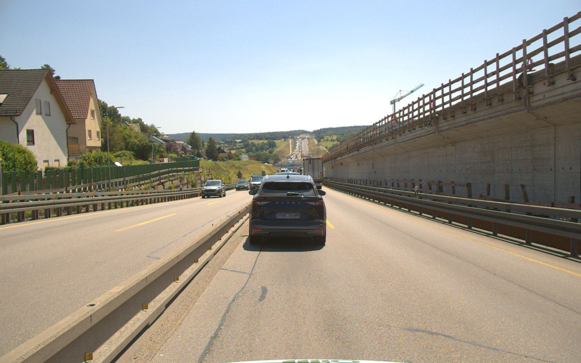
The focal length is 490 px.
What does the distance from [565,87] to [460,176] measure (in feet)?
39.7

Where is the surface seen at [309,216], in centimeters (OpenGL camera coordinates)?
(31, -79, -1058)

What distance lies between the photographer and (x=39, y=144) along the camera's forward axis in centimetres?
4595

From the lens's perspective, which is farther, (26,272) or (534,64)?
(534,64)

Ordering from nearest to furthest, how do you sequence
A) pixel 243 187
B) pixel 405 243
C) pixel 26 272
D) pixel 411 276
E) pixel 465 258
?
pixel 26 272 → pixel 411 276 → pixel 465 258 → pixel 405 243 → pixel 243 187

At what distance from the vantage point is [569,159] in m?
16.5

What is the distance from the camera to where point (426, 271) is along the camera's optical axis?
831cm

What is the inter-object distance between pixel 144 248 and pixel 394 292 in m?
6.29

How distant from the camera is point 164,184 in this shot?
41.4 m

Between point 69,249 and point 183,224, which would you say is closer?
point 69,249

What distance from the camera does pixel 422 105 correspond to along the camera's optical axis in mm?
29293

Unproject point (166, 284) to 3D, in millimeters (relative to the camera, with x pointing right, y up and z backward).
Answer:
(-1617, -1267, -6136)

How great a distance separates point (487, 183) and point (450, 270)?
16158 millimetres

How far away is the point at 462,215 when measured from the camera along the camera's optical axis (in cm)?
1924

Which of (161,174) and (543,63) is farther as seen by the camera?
(161,174)

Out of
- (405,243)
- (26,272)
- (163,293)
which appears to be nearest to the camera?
(26,272)

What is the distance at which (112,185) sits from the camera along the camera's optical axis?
31194mm

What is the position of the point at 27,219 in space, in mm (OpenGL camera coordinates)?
(-2437, -354, -4448)

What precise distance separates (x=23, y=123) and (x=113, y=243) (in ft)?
122

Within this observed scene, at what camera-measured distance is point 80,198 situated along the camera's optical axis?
2234 cm

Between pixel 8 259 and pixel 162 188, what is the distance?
3774cm

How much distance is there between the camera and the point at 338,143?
260 ft

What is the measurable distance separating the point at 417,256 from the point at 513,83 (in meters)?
11.0
